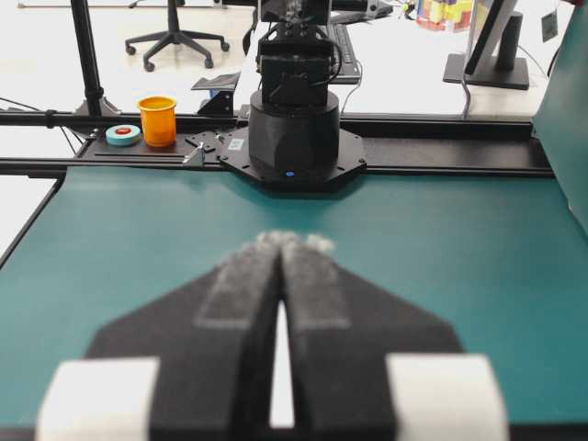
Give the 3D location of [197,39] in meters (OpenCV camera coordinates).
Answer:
(-0.601, -1.233, 3.889)

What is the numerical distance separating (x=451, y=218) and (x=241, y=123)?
0.378 meters

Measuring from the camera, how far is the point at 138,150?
886 millimetres

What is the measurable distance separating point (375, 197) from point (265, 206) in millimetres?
150

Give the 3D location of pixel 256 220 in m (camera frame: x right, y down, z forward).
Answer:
(-0.041, -0.010, 0.732)

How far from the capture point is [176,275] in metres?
0.631

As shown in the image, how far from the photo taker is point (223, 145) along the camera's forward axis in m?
0.852

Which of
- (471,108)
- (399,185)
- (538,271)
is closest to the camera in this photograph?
(538,271)

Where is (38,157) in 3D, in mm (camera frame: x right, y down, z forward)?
(-357, -101, 845)

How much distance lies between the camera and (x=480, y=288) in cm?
63.3

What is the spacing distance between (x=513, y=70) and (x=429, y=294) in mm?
898

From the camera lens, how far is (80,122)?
95.2 centimetres

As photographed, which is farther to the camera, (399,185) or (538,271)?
(399,185)

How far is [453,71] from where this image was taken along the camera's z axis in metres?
1.309

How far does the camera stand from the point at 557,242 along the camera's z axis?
72.0 centimetres

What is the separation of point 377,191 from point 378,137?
0.643ft

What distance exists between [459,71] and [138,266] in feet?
3.087

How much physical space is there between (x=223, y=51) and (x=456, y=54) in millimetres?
2540

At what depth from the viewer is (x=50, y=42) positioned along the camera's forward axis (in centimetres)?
355.0

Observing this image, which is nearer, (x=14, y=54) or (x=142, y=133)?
(x=142, y=133)

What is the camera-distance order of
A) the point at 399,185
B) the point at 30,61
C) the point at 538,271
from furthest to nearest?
the point at 30,61
the point at 399,185
the point at 538,271

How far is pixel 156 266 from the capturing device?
0.643 m

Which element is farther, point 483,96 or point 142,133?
point 483,96
